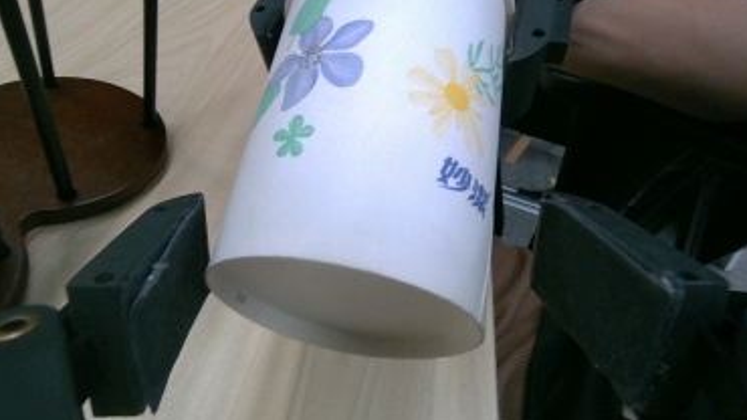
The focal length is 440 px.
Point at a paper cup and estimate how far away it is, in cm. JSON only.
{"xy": [352, 259], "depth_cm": 6.9}
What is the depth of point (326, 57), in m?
0.087
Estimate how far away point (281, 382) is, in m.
0.174
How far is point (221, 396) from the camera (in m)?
0.165
